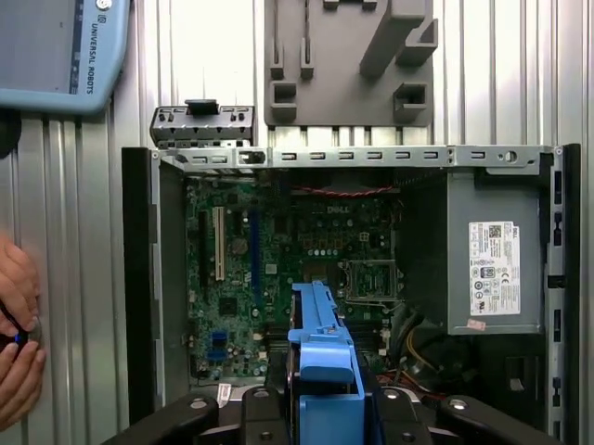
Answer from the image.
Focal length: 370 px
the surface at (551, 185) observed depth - 29.2 centimetres
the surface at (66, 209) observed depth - 45.1 centimetres
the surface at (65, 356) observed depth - 45.6 centimetres
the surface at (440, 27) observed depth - 45.8 centimetres
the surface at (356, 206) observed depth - 43.9 centimetres
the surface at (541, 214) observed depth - 29.8 centimetres
